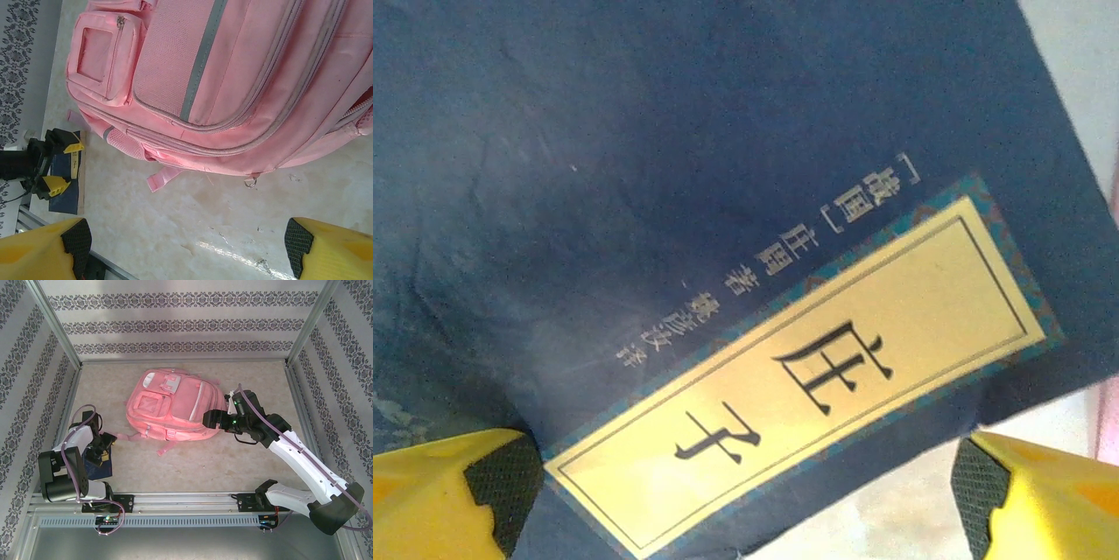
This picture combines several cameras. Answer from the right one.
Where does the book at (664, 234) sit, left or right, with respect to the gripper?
Left.

